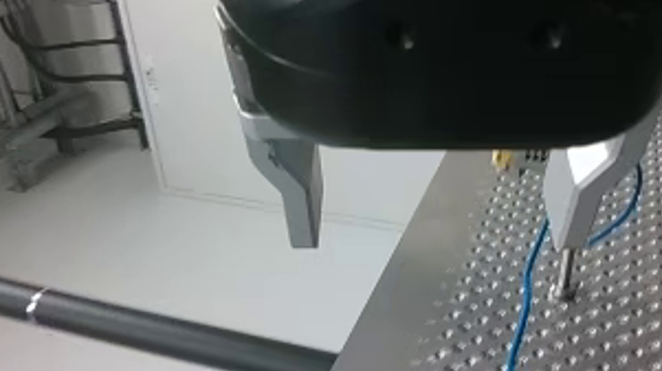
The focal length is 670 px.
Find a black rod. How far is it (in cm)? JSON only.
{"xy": [282, 363], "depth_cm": 47.0}
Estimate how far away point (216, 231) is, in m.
1.82
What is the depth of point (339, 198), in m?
1.79
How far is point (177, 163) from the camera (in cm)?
190.7
